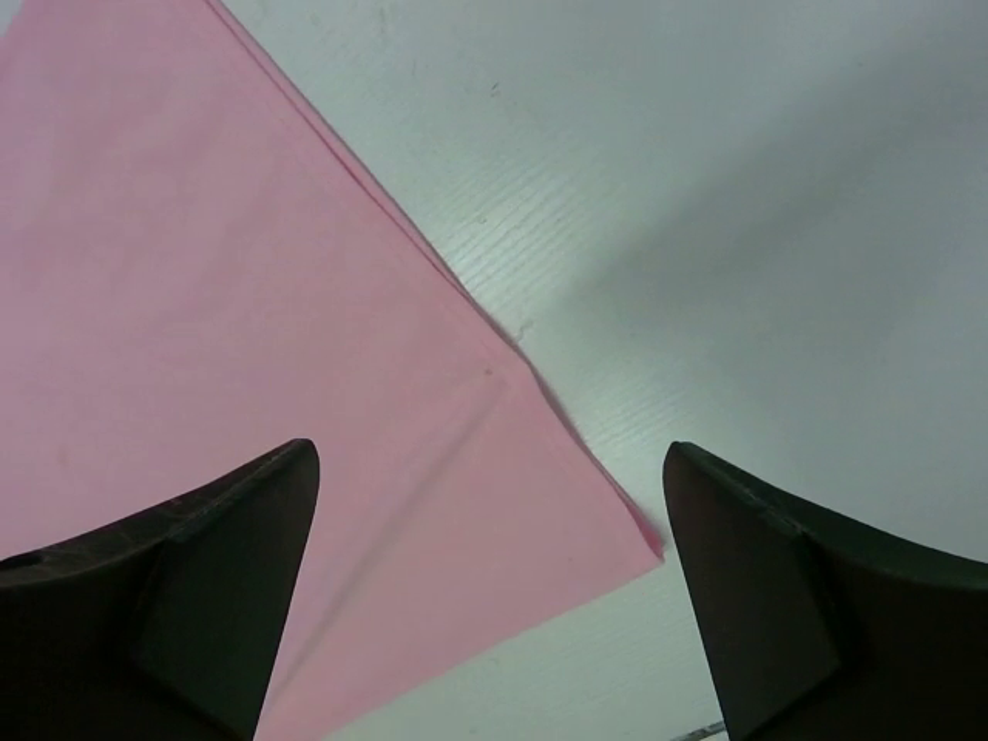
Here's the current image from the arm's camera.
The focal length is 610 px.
Question: Check whether the pink cloth at pixel x=218, y=292 sits less than 18 in away from the jaw tips. Write 1 for yes and 0 for no.
Answer: 1

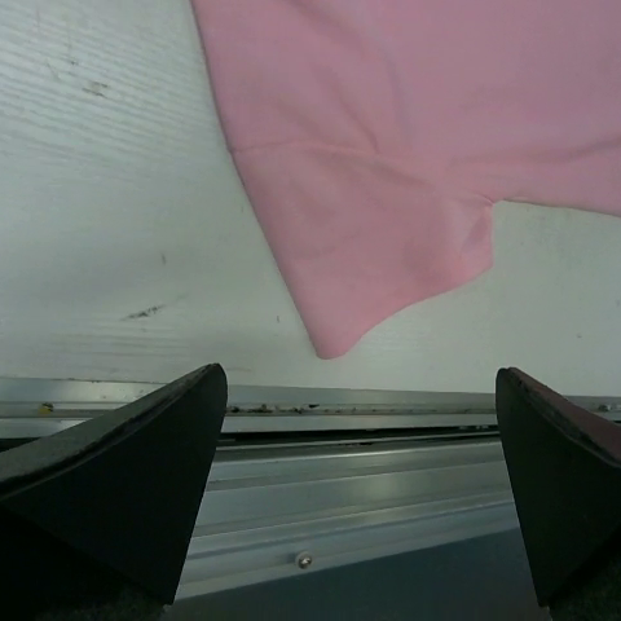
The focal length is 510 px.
Question: Check whether the pink cloth at pixel x=383, y=119 sits less than 17 in away from the jaw tips. Write 1 for yes and 0 for no.
Answer: 1

